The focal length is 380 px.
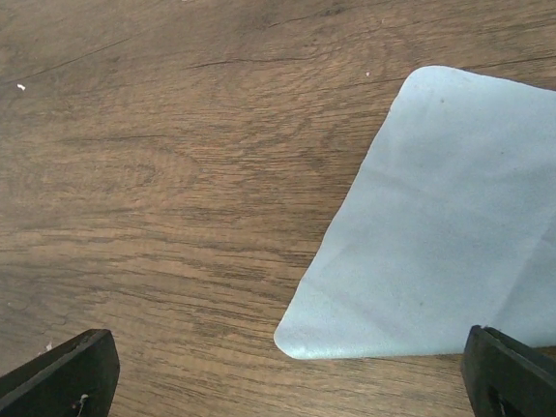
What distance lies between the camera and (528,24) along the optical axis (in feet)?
0.485

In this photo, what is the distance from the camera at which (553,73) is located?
5.49 inches

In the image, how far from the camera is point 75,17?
31.8cm

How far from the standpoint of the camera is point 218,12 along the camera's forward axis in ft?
0.774

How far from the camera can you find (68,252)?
252 millimetres

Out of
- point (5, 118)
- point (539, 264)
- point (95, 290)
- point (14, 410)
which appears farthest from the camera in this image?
point (5, 118)

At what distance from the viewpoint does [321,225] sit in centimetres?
17.0

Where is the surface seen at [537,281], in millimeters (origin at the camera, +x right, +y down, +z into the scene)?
(88, 25, 125)

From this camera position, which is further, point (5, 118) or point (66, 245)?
point (5, 118)

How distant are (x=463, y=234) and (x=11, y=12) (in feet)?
1.515

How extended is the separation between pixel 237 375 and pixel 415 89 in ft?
0.496

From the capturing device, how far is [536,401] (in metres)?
0.067

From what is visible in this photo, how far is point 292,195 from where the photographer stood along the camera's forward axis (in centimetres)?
18.1

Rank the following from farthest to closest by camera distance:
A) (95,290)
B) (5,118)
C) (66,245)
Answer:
1. (5,118)
2. (66,245)
3. (95,290)

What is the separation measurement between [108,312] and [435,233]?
0.607 feet

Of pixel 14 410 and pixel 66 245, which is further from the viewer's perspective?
pixel 66 245

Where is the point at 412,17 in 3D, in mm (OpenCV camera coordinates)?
(62, -88, 172)

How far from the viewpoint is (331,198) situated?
0.561 feet

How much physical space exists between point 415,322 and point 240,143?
0.123 meters

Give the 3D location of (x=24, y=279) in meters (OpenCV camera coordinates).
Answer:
(-0.180, 0.050, 0.268)

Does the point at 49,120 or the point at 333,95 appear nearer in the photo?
the point at 333,95

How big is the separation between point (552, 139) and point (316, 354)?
12.1 centimetres

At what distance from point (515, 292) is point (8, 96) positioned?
16.22 inches
